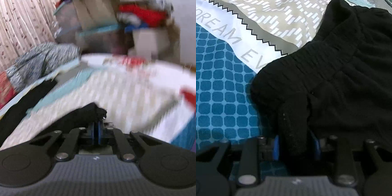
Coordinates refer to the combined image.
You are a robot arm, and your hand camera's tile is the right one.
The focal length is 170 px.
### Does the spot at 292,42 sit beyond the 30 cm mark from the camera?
Nope.

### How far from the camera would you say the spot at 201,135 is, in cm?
Roughly 12.4 cm from the viewpoint.

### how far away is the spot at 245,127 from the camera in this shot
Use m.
Depth: 0.144 m.

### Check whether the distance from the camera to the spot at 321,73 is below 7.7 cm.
Nope.

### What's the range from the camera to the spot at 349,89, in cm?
I'd say 17.7 cm.

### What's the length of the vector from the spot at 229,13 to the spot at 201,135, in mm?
Looks like 159 mm.

